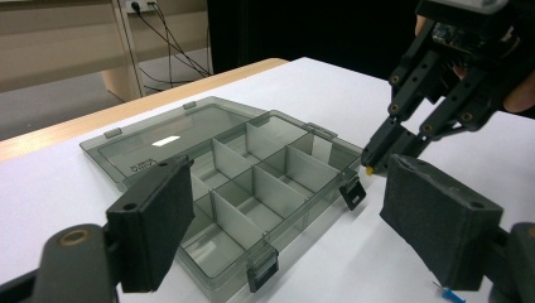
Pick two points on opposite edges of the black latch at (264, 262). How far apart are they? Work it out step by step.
Actual size ≈ 2.7 cm
Edge pixels: (248, 278), (277, 250)
Size in pixels = √((277 − 248)² + (278 − 250)²) = 40 px
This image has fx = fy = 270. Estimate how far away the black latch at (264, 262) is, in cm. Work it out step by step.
Depth = focal length × actual size / size in pixels = 270 × 2.7 / 40 = 18.2 cm
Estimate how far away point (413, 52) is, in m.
0.20
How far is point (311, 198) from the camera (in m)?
0.22
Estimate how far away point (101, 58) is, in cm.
140.2
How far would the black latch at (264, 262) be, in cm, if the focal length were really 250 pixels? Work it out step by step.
Depth = focal length × actual size / size in pixels = 250 × 2.7 / 40 = 16.9 cm
